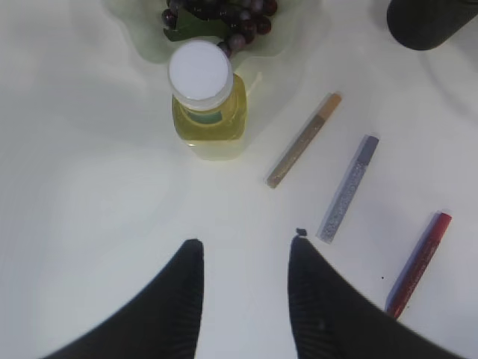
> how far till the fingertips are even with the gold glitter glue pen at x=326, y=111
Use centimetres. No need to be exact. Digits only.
32
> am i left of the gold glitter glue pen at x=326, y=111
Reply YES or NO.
YES.
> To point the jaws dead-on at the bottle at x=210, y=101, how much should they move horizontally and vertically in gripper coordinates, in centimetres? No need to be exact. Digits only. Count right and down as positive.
[-2, -3]
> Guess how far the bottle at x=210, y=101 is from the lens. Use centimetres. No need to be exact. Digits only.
23
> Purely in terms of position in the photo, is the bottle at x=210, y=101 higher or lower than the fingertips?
Higher.
